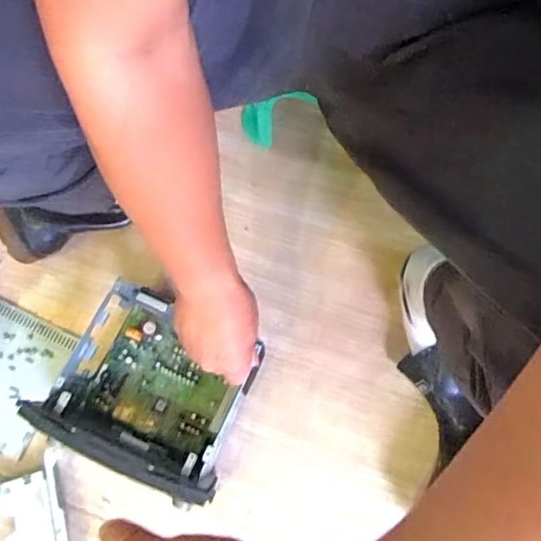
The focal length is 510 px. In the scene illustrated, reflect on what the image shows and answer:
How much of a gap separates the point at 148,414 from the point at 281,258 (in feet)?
0.820

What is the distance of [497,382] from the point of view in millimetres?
259

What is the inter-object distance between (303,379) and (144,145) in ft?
1.356

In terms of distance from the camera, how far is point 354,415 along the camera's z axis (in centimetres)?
63.1

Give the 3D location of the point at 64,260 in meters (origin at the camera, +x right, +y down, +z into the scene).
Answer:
(-0.278, -0.017, 0.717)

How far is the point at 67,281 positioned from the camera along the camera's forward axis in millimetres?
712

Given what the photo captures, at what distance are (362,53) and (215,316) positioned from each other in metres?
0.257

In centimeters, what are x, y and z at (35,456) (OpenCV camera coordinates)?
(-28.0, 22.0, 66.0)

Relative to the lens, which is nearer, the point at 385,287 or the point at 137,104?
the point at 137,104

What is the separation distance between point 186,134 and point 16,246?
1.400 feet

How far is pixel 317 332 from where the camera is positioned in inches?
26.01

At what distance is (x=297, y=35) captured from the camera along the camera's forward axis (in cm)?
37.0

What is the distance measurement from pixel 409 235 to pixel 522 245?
0.412m

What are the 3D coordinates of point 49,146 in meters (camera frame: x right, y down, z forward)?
(-0.167, -0.096, 0.392)

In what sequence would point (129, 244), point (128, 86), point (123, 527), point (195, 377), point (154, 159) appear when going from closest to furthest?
point (123, 527) < point (128, 86) < point (154, 159) < point (195, 377) < point (129, 244)

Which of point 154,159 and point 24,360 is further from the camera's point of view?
point 24,360

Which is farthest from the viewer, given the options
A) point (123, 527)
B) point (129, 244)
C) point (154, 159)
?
point (129, 244)

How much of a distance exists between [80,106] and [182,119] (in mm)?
61

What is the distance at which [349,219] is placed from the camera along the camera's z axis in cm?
68.8

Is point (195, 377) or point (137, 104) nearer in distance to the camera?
point (137, 104)

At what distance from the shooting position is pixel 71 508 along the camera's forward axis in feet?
2.106

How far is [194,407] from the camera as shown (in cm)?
63.8

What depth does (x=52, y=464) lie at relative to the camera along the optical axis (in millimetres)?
627
